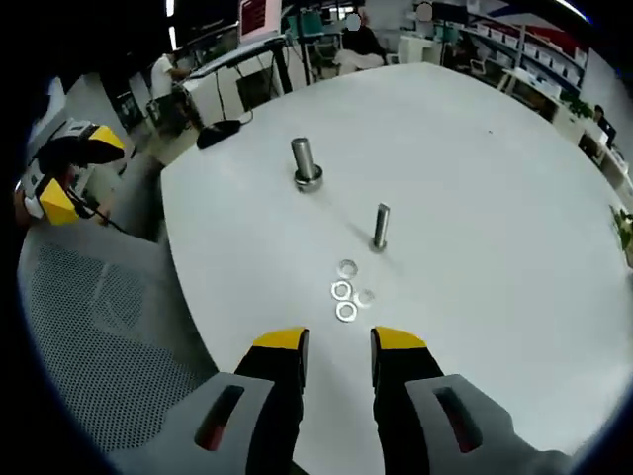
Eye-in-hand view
<question>Is the white table at column 494, row 198 more in the foreground than the thin threaded stud at column 380, row 225? Reply YES or NO.</question>
<answer>NO</answer>
<question>what is distance between the thin threaded stud at column 380, row 225 and the white table at column 494, row 198
Tell me briefly.</question>
<answer>roughly 18.8 cm</answer>
<question>how far away is the surface at column 174, row 119 from the camera in this shot
Tell me briefly.</question>
<answer>That's 255.0 cm.</answer>
<question>What is the direct line distance between the surface at column 482, row 323 and the surface at column 409, row 307? Tell me briefly.</question>
<answer>The distance is about 7.5 cm.</answer>
<question>What's the 3D distance the surface at column 367, row 77 to the surface at column 263, row 277? Tell me briefly.</question>
<answer>Close to 63.0 cm.</answer>
<question>The surface at column 409, row 307 is it farther from camera than the surface at column 285, row 212? Reply YES or NO.</question>
<answer>NO</answer>
